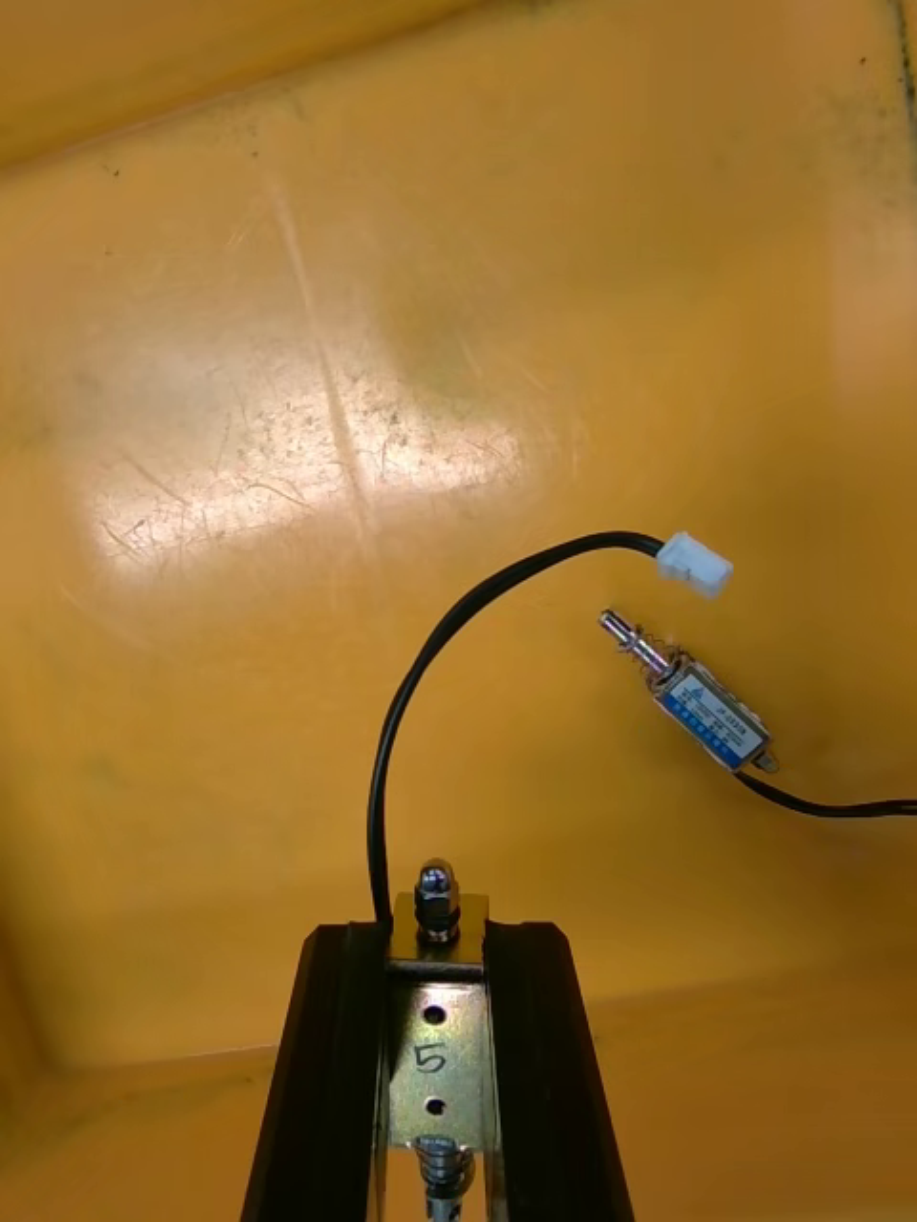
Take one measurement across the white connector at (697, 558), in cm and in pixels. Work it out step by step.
Physical size ~ 1.0 cm
Edge pixels: (684, 580), (706, 546)
Size in the image = sqrt((706 - 684)**2 + (580 - 546)**2) = 40 px
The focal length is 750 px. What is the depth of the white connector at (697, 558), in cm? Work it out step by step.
Distance = focal length * physical size / size in the image = 750 * 1.0 / 40 = 18.8 cm
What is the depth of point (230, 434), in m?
0.204
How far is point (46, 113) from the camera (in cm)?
18.3
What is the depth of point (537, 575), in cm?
20.2
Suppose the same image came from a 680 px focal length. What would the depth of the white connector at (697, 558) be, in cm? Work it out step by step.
Distance = focal length * physical size / size in the image = 680 * 1.0 / 40 = 17.0 cm
